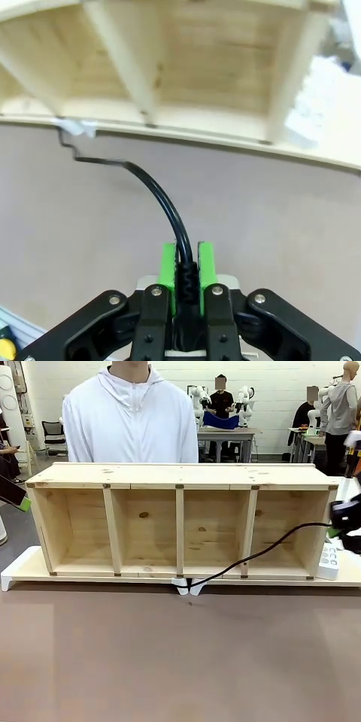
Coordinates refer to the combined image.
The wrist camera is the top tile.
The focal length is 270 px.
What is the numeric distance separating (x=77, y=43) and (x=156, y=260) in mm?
436

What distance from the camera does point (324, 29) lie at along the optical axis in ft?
0.59

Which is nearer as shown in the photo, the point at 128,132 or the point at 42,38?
the point at 42,38

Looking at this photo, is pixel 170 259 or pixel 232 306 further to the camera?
pixel 170 259

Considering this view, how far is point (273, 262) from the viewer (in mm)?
423

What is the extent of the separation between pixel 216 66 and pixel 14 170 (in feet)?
1.57

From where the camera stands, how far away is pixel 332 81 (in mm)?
407

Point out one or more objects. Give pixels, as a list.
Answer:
- cable (159, 195)

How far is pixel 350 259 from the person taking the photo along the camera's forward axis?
0.40 m

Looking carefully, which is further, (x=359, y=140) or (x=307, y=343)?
(x=359, y=140)

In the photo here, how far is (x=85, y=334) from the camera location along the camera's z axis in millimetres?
81

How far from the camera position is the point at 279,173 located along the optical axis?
46.1 cm

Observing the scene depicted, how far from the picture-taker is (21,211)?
50.6 cm

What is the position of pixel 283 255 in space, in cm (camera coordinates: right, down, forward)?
(17.3, 12.5, 42.4)

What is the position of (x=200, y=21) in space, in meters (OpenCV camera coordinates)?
(0.034, -0.275, 0.415)

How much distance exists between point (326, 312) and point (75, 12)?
2.322ft

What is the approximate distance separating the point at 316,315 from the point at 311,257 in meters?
0.10

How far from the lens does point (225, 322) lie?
0.08 m
